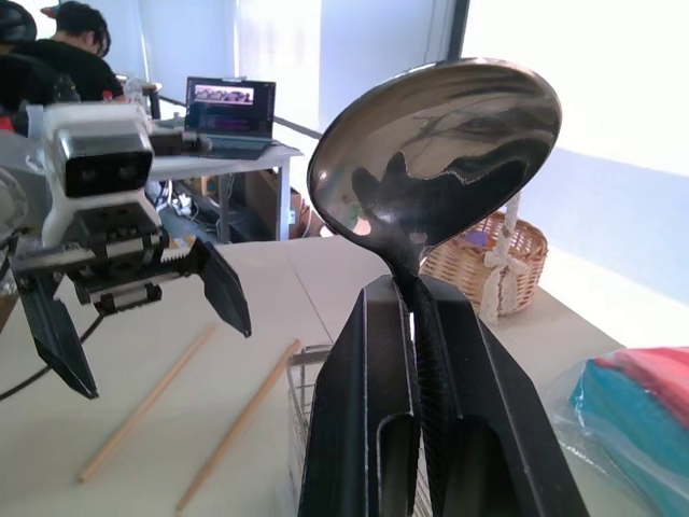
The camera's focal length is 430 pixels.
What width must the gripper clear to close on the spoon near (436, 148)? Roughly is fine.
5cm.
